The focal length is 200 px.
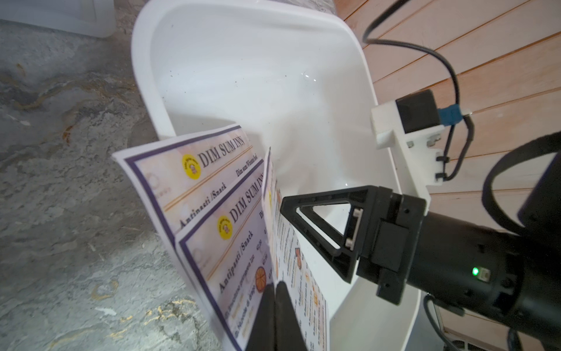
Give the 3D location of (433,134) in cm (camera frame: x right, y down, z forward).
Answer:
(12.2, -3.3, 15.2)

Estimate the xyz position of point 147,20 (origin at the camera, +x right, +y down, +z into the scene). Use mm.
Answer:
(-63, -74, 97)

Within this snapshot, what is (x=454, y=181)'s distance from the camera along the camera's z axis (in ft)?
1.245

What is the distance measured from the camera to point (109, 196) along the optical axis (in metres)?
0.139

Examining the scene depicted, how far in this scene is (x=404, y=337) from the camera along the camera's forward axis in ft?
0.744

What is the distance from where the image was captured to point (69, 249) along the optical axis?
0.410ft

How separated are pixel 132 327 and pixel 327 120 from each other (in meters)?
0.289

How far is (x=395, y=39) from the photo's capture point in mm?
359

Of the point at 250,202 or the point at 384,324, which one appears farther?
the point at 384,324

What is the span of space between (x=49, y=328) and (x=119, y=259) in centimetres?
4.5

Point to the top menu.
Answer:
(283, 242)

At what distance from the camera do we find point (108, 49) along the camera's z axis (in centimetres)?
14.6

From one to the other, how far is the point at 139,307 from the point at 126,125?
127 millimetres

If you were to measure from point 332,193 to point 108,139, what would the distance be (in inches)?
6.76

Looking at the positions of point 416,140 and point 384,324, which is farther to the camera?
point 384,324

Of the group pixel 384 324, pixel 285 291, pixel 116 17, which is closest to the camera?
pixel 285 291

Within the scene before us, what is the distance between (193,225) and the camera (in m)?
0.091

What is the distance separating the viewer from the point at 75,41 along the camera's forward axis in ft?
0.444
